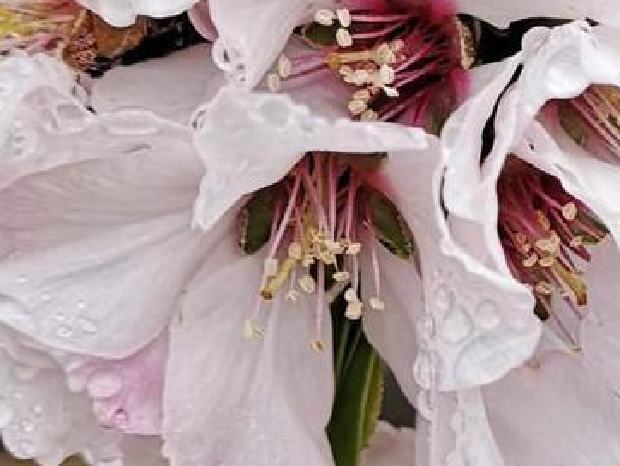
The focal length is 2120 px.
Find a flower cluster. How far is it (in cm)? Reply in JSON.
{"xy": [543, 288], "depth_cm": 14.8}
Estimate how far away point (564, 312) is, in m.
0.151
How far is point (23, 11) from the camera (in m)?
0.150
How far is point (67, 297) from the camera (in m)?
0.143
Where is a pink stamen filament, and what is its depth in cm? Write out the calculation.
Location: (324, 238)
Endpoints: (319, 350), (324, 153)
Span in the image = √((324 - 319)² + (350 - 153)²) = 197 px
True span ≈ 1.4 cm
Depth = focal length × true span / span in the image = 2120 × 1.4 / 197 = 15.1 cm
